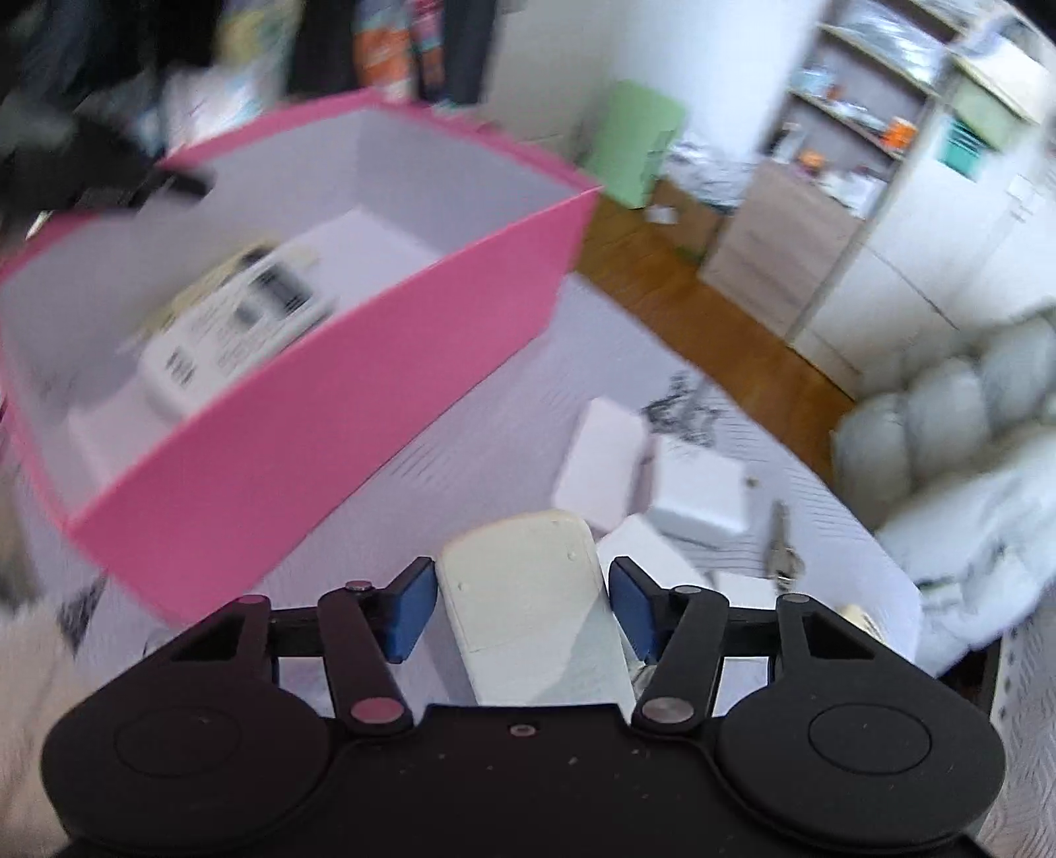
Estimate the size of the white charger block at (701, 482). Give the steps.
True size: about 5.4 cm
Edges: (695, 542), (706, 448)
Size in the image = sqrt((706 - 695)^2 + (542 - 448)^2) = 95 px
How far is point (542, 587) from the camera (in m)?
0.12
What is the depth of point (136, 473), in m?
0.11
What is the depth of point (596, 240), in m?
1.82
